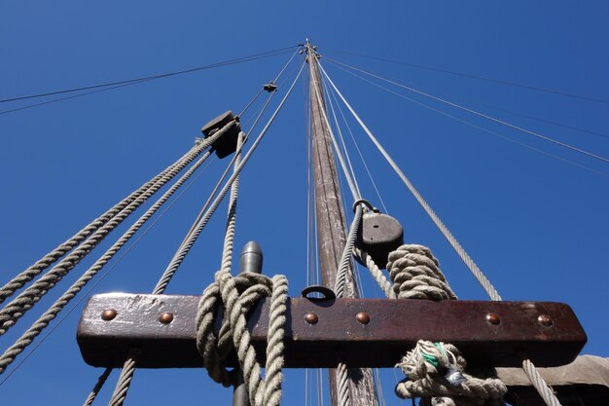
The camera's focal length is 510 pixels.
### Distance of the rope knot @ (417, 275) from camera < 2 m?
Yep.

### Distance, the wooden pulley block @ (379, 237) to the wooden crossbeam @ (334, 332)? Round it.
I get 0.60 m.

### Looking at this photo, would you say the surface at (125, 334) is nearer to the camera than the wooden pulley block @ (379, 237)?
Yep.

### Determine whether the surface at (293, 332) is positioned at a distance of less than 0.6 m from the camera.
Nope.

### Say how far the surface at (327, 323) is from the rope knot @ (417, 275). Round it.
I get 0.21 m.

